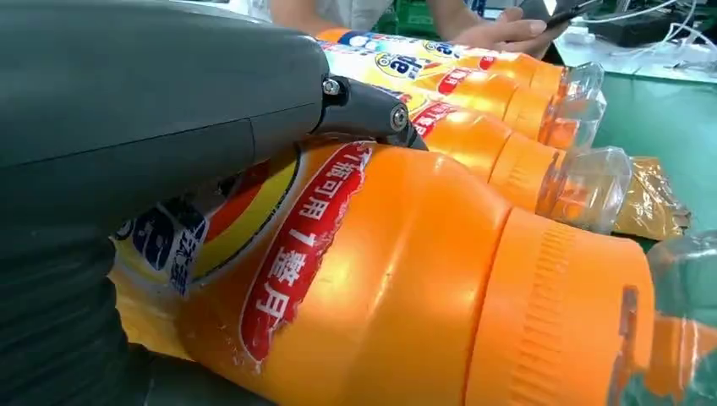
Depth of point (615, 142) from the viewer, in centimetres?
33.0 centimetres

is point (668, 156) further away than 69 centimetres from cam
No

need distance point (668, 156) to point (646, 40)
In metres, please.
0.509 metres

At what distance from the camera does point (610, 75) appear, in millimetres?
516 millimetres

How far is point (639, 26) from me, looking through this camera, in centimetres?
65.4 centimetres

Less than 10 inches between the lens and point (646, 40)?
No

